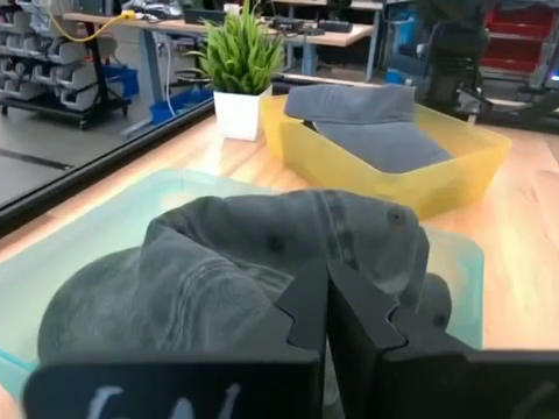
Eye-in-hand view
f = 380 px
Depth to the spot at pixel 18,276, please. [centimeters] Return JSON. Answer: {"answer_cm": 29.5}
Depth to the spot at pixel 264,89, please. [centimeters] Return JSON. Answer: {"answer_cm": 52.5}
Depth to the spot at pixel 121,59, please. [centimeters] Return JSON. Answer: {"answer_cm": 347.9}
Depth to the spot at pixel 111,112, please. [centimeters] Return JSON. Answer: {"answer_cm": 330.0}
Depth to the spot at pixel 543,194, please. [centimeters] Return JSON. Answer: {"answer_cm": 43.7}
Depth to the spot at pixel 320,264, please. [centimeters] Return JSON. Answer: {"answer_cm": 10.0}
